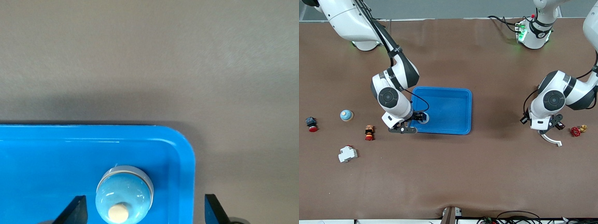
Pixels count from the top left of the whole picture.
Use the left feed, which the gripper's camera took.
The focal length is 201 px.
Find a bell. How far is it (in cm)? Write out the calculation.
Location: (125, 196)
Endpoints: (95, 192), (152, 200)
Span in pixels = sqrt((152 - 95)^2 + (200 - 192)^2) = 58 px
Actual span: about 6.1 cm
Distance from the camera = focal length * actual span / span in pixels = 201 * 6.1 / 58 = 21.1 cm
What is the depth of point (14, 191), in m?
0.240
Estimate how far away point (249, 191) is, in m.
0.231
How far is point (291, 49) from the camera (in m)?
0.197
